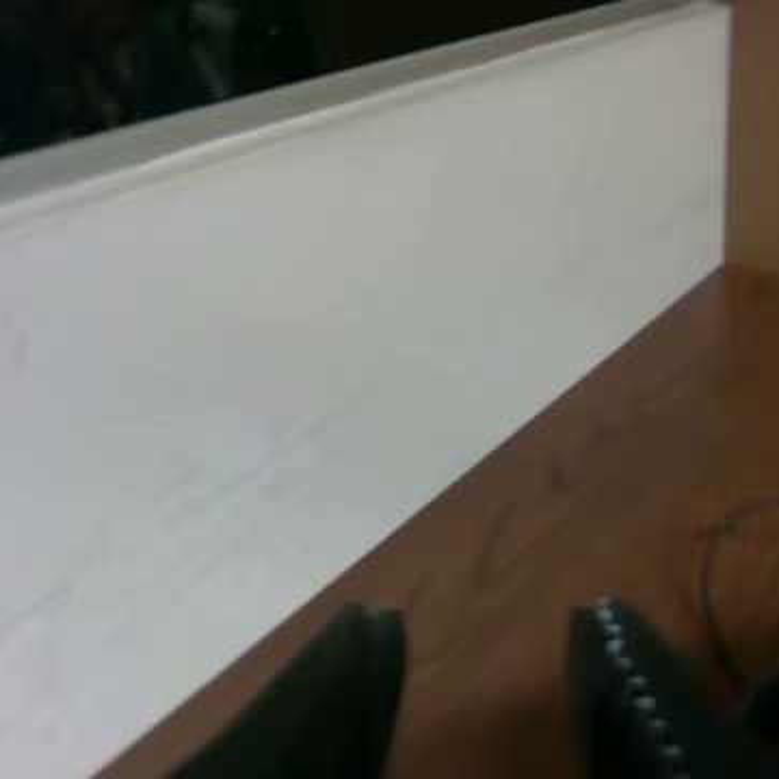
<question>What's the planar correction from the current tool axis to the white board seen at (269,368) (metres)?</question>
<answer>Left 0.159 m, down 0.138 m.</answer>
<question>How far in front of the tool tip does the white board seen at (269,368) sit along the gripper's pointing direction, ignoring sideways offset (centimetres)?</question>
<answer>39.5 cm.</answer>
